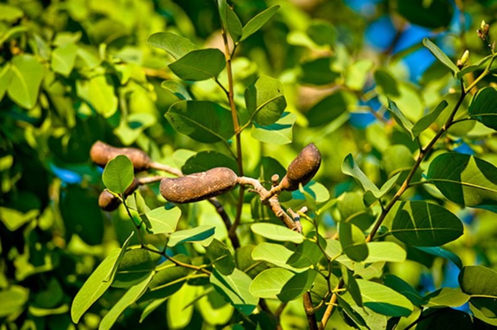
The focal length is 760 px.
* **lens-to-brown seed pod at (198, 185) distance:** 0.60 m
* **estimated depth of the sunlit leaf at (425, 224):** 0.63 m
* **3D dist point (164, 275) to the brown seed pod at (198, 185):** 0.11 m
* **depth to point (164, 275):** 0.66 m
